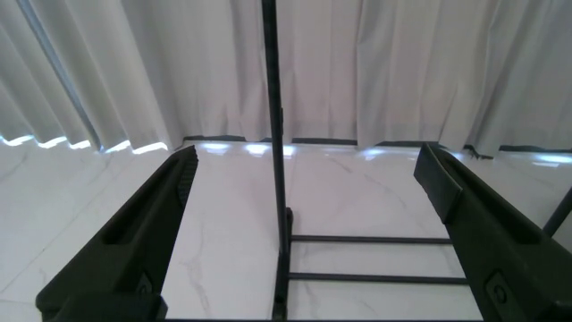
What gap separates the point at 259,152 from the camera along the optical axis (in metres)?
1.437

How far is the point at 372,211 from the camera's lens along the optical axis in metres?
1.080

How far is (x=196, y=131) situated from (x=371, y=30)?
95.3 centimetres

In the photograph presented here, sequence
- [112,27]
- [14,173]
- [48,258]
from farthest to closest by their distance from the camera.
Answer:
1. [14,173]
2. [112,27]
3. [48,258]

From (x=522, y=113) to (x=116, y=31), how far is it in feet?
5.664

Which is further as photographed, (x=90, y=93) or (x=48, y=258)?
(x=90, y=93)

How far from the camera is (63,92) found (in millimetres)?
1297

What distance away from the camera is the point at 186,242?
3.239ft

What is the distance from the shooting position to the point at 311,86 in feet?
4.440

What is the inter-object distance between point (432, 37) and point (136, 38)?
3.917ft

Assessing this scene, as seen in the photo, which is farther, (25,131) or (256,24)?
(25,131)

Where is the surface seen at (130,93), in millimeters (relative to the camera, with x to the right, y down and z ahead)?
(-707, -319, 1320)

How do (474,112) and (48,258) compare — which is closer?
(48,258)

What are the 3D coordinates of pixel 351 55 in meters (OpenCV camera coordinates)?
(0.286, -0.461, 1.237)

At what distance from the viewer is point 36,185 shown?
1265 mm

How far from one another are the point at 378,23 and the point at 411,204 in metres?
0.725

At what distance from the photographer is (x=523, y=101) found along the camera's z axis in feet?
3.830

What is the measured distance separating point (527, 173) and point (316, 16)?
1.102 meters

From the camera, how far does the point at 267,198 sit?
1162mm

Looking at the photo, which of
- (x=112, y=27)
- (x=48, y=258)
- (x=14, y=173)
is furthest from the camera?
(x=14, y=173)

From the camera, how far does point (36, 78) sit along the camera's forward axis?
1.265 m

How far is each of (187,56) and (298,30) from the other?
503 mm

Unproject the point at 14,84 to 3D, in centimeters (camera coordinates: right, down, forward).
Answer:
(-125.3, -36.6, 133.5)
